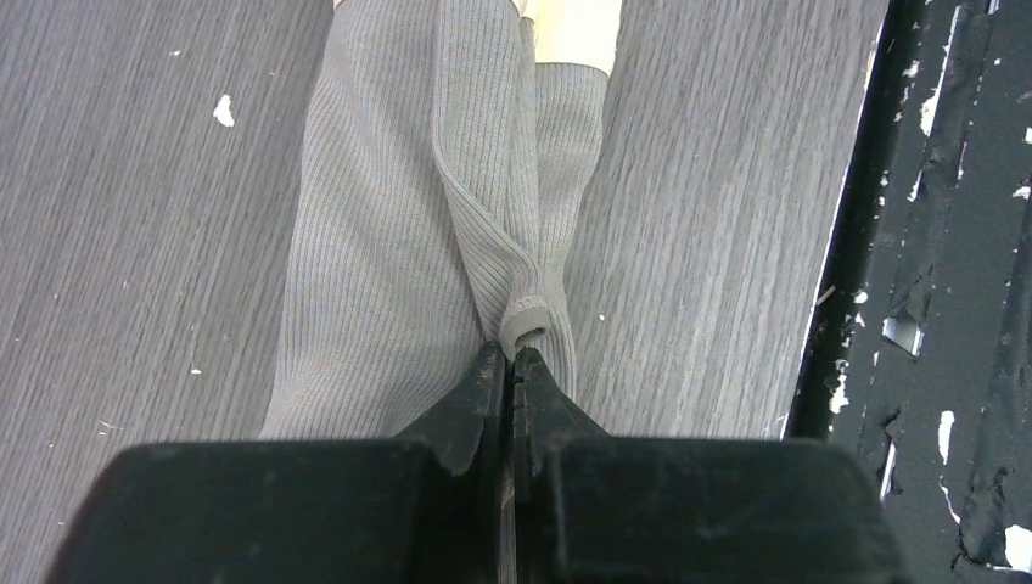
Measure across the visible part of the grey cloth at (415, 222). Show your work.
Actual size ≈ 7.3 cm
Opposite edges: (298, 210), (571, 238)
Apparent size = √((571 - 298)² + (238 - 210)²) = 274 px
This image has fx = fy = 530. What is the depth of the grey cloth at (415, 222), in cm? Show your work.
Depth = focal length · actual size / apparent size = 530 · 7.3 / 274 = 14.1 cm
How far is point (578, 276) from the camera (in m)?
0.15
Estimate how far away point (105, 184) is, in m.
0.17
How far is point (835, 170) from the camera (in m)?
0.15
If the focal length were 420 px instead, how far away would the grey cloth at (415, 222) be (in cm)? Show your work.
Depth = focal length · actual size / apparent size = 420 · 7.3 / 274 = 11.2 cm
